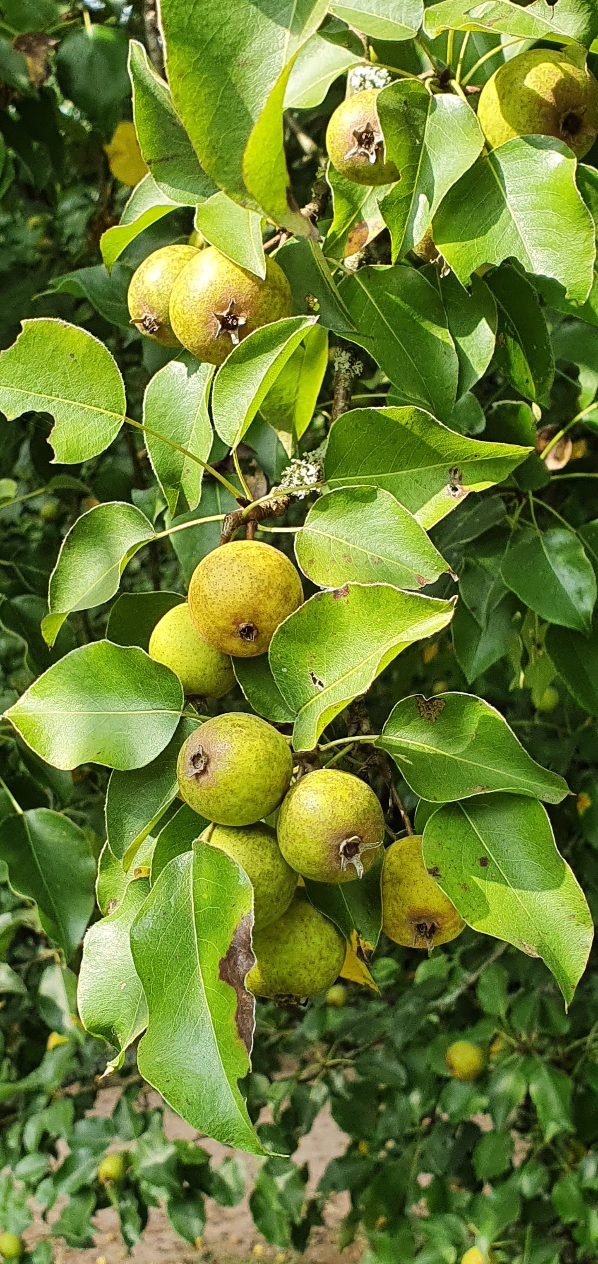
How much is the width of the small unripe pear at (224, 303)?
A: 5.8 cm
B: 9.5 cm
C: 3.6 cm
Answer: C
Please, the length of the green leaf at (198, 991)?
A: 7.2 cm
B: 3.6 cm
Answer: A
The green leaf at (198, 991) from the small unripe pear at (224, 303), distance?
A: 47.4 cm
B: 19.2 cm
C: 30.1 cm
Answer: B
